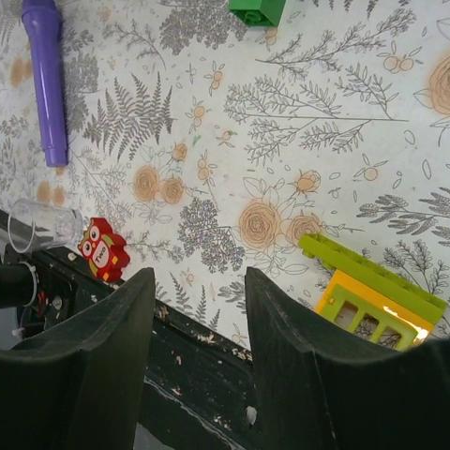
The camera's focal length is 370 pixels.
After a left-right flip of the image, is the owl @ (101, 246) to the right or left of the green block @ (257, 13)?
right

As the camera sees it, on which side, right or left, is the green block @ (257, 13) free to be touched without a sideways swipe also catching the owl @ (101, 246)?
right

